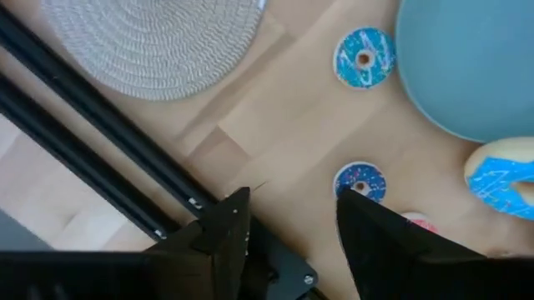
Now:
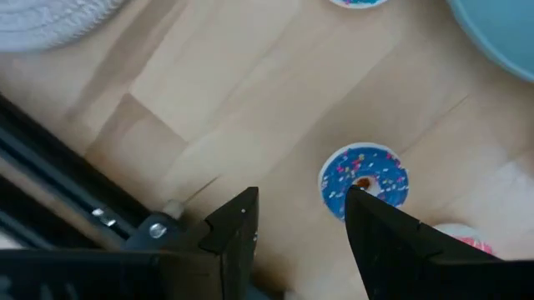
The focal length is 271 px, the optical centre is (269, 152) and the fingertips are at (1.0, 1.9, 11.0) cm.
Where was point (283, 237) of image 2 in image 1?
[306, 221]
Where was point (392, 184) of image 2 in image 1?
[376, 186]
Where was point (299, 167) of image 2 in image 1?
[321, 175]
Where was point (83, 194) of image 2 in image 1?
[184, 188]
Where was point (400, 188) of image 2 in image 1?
[381, 188]
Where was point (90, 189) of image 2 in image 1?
[188, 184]
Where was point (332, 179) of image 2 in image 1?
[342, 182]
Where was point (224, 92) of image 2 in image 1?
[277, 128]
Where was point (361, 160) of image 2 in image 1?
[359, 171]
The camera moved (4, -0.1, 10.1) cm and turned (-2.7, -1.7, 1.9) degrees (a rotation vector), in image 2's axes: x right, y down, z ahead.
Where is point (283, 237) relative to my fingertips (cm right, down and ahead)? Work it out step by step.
Same point in image 1: (306, 221)
Lens distortion: small
With the camera's turn undone = (306, 221) rotated by (2.7, 1.7, -1.9) degrees = (316, 206)
Parallax in x = 316 - 283 = 33 px
Pixels from centre = 316 - 269 = 47 px
Depth = (focal length * move right - pixels from centre * move ahead) / parallax = (271 * 4 - 47 * 10.1) / 33 = (1084 - 474.7) / 33 = 609.3 / 33 = 18.5 cm
Right of the camera = (x - centre x) * depth / focal length = (283 - 269) * 18.5 / 271 = 1.0 cm
Down from the camera = (y - centre y) * depth / focal length = (237 - 152) * 18.5 / 271 = 5.8 cm
Offset = (right, down, depth) - fingertips = (1.0, 5.8, 18.5) - (1.0, 1.9, 11.0) = (0.0, 3.9, 7.5) cm
Would closing now pinch that exact spot? no
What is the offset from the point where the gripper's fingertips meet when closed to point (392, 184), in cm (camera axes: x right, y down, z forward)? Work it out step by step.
Same point in image 1: (376, 186)
Lens distortion: small, but the parallax is too slight for a reliable depth
Estimated depth ~ 14.9 cm
Right of the camera = (x - centre x) * depth / focal length = (392 - 269) * 14.9 / 271 = 6.8 cm
Down from the camera = (y - centre y) * depth / focal length = (184 - 152) * 14.9 / 271 = 1.8 cm
Offset = (right, down, depth) - fingertips = (6.8, 1.8, 14.9) - (1.0, 1.9, 11.0) = (5.8, -0.1, 3.9) cm
Would closing now pinch that exact spot? no
